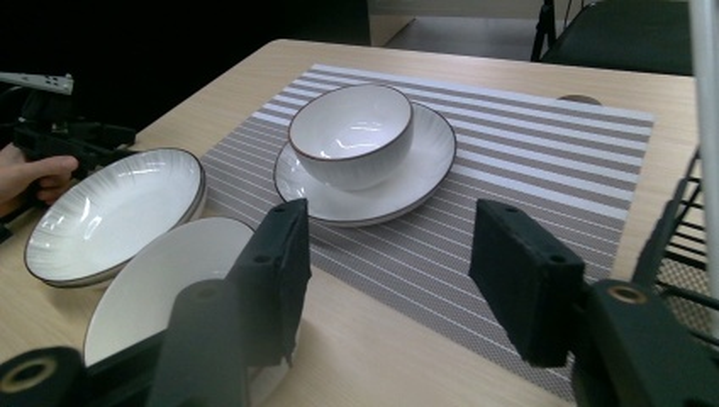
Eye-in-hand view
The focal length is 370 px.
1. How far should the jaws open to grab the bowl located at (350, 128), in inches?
4.4 in
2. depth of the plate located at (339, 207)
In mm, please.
351 mm
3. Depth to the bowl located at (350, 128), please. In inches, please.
14.3 in
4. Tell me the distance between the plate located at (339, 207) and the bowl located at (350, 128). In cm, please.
7.9 cm
